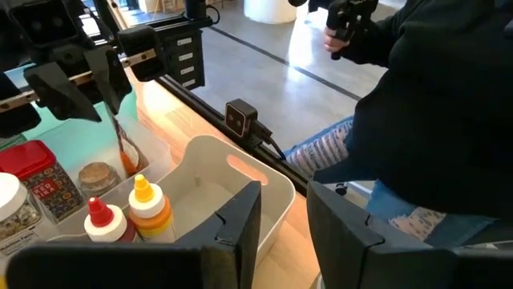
[INFO] the red-lidded jar at (27, 160) L/R of the gripper: left
[INFO] sideways alignment to the small spice jar at (98, 177): left 7 inches
[INFO] depth to the small spice jar at (98, 177): 11 inches
[INFO] remaining TCP advance to the red-lidded jar at (27, 160): 5 inches
